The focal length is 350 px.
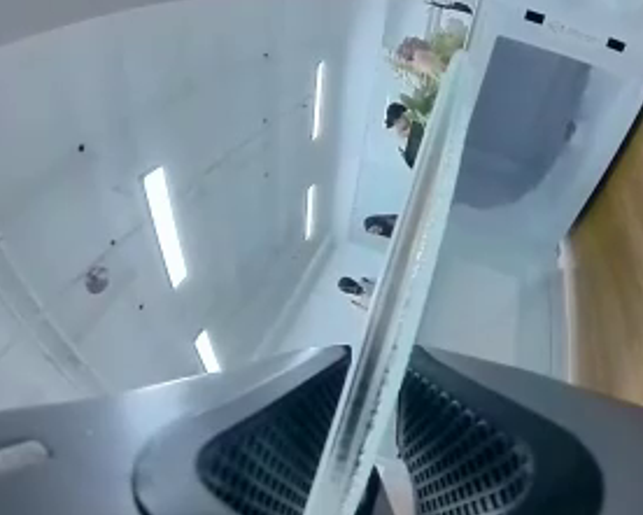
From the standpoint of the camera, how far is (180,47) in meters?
2.767

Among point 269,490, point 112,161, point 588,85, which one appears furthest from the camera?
point 112,161

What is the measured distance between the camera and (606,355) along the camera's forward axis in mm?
313

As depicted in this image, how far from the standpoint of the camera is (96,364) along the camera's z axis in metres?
3.467

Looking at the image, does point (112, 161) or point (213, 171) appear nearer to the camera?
point (112, 161)

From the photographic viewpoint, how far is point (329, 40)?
4251 millimetres

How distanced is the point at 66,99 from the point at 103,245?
1.333 meters

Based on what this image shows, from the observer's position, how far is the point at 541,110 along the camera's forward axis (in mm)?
548

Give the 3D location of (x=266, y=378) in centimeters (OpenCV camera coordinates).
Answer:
(-1.4, 3.0, 9.0)

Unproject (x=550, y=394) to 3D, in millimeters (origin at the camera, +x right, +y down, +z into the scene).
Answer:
(51, 34, 71)

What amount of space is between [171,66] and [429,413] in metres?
3.495

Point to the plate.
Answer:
(408, 290)

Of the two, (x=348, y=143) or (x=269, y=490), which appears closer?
(x=269, y=490)

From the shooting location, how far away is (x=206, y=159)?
3656 millimetres

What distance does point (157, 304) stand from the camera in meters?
3.919

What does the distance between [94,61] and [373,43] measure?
3.572m

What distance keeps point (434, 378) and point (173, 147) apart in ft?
12.004

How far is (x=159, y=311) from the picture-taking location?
399.4 centimetres
